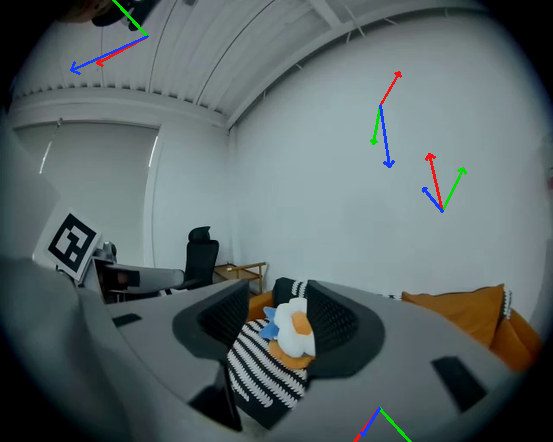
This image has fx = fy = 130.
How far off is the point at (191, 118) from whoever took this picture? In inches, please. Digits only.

56.9

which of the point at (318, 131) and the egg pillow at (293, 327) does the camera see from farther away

point at (318, 131)

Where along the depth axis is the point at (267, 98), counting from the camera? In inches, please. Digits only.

51.1

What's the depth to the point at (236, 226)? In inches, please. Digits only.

62.9

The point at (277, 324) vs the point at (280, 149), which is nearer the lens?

point at (277, 324)

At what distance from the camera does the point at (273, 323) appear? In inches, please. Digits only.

21.9

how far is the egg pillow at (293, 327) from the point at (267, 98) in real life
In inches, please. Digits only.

83.6

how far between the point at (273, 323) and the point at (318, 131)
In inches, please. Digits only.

49.2

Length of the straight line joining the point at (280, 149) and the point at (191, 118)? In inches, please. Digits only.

59.7

